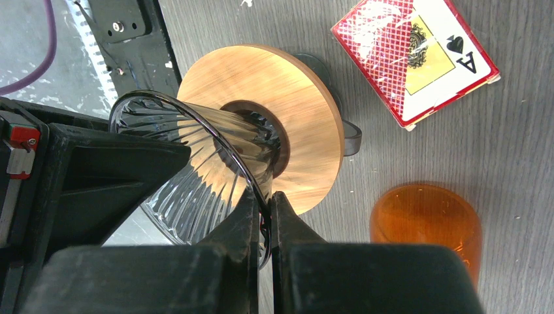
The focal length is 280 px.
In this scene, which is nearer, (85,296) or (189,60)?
(85,296)

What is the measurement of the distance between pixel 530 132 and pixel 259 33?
0.718ft

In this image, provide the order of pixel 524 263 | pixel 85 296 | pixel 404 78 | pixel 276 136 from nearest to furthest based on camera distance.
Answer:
pixel 85 296 → pixel 276 136 → pixel 404 78 → pixel 524 263

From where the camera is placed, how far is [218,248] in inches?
1.48

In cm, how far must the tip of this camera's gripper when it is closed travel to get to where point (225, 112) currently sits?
5.8

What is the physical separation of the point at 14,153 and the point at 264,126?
0.116 metres

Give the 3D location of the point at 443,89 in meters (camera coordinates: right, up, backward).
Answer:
(0.114, 0.047, -0.188)

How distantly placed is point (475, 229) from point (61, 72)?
20.26 inches

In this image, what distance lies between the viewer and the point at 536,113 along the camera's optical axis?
0.622ft

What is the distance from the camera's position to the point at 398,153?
24.2 cm

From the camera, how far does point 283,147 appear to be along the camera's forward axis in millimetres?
171

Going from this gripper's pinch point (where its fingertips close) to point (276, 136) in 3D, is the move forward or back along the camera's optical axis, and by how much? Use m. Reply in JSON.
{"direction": "forward", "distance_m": 0.023}

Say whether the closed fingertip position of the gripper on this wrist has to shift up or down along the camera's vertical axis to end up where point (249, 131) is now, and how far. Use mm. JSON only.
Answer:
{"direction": "up", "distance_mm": 35}

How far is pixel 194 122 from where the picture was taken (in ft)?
0.569

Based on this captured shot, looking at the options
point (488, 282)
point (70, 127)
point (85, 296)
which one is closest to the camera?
point (85, 296)

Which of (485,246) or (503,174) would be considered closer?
(503,174)

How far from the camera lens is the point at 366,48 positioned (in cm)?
19.7

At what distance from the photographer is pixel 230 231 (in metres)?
0.088

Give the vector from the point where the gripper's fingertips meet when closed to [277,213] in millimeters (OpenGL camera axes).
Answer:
(4, -1, 45)

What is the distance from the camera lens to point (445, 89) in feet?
0.616

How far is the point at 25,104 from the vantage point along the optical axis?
135 mm

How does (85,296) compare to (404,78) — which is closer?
(85,296)

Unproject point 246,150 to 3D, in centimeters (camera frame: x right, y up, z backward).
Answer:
(-1.4, 0.5, -15.2)

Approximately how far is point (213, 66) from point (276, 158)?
67 mm

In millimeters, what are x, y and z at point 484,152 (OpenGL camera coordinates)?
(161, 6, -214)

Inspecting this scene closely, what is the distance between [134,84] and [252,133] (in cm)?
23.5

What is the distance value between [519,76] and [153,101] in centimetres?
23.1
